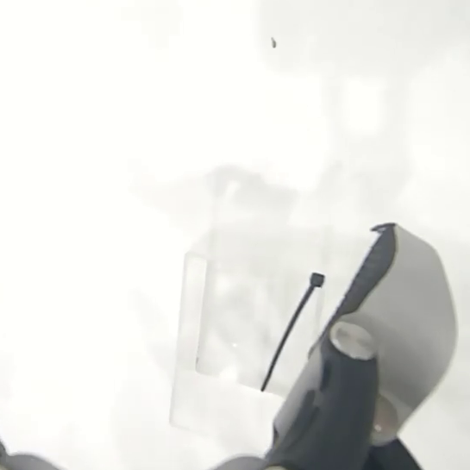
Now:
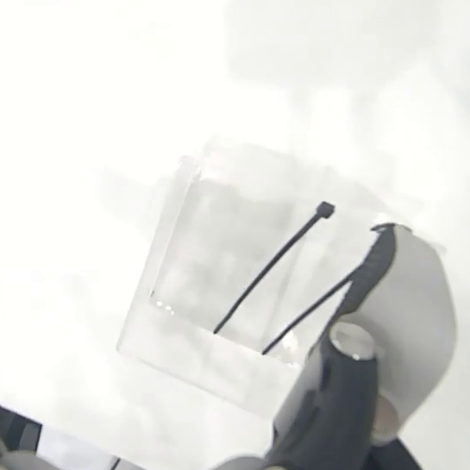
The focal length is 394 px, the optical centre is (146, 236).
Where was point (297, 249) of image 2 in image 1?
[318, 301]
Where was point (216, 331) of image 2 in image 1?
[262, 388]
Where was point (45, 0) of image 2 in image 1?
[60, 137]
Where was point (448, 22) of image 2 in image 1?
[395, 88]
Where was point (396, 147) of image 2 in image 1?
[382, 198]
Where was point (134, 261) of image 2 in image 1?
[175, 333]
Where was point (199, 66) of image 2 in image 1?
[192, 163]
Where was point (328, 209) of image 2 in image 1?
[318, 275]
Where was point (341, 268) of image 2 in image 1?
hidden
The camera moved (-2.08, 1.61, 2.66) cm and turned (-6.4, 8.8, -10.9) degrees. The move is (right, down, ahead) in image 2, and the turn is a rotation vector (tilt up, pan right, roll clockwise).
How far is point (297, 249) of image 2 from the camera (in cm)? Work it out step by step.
Match in image 1: (318, 301)
Lens distortion: small
Without the rotation = (318, 301) rotated by (6.4, -8.8, 10.9) degrees = (238, 278)
Disparity in x = 238 - 297 = -59 px
Pixels from centre = 238 - 146 = 92 px
Depth = (focal length · move right - pixels from centre · move ahead) / disparity = (394 · (-2.08) - 92 · 2.66) / (-59) = (-819.52 - 244.72) / (-59) = -1064.24 / (-59) = 18.0 cm
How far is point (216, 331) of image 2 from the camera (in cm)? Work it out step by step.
Match in image 1: (262, 388)
Lens distortion: small
Without the rotation = (262, 388) rotated by (6.4, -8.8, 10.9) degrees = (171, 348)
Disparity in x = 171 - 216 = -45 px
Pixels from centre = 171 - 146 = 25 px
Depth = (focal length · move right - pixels from centre · move ahead) / disparity = (394 · (-2.08) - 25 · 2.66) / (-45) = (-819.52 - 66.5) / (-45) = -886.02 / (-45) = 19.7 cm
